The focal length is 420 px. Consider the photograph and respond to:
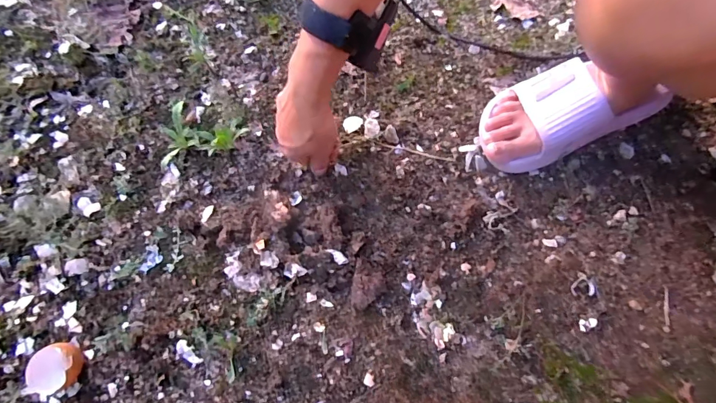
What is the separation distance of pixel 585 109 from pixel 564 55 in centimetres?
14.1

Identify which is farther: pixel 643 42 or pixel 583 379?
pixel 583 379

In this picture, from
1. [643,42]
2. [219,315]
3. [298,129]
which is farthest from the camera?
[219,315]

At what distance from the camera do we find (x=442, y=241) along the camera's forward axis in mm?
505

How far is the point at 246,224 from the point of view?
504 mm

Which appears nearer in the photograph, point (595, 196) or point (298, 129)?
point (298, 129)

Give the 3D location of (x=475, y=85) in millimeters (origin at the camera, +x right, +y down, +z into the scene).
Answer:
(162, -160, 577)

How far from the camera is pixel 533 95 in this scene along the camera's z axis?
20.04 inches

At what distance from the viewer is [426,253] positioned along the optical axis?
19.67 inches

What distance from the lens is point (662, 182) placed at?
53.3cm

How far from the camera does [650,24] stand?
18.9 cm

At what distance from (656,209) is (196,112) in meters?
0.603

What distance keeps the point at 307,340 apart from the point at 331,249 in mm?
104

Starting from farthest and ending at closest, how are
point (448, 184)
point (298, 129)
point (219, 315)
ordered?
point (448, 184)
point (219, 315)
point (298, 129)

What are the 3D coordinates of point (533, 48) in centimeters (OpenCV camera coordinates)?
(24.9, -21.7, 59.3)

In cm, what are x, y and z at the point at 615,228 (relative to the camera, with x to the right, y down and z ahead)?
(31.3, 3.3, 50.2)

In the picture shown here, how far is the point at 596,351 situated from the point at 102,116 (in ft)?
2.224

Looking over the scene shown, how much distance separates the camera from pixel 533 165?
52.5cm

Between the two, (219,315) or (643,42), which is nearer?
(643,42)

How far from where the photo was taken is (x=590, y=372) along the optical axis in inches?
17.55

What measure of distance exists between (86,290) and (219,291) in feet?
0.500

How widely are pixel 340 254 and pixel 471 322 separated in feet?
0.546

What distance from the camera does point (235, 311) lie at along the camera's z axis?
475mm
